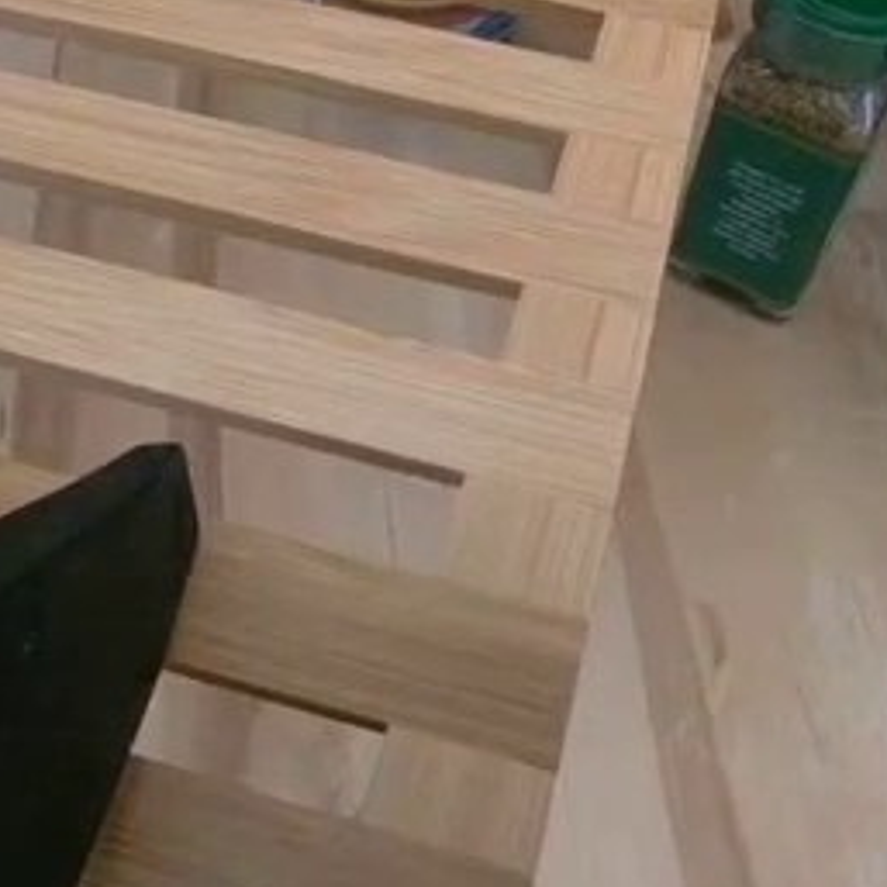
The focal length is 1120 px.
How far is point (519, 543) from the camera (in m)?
0.110
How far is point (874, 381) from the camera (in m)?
0.332
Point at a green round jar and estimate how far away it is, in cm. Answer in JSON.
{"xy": [802, 143], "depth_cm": 29.0}
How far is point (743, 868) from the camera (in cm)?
24.9
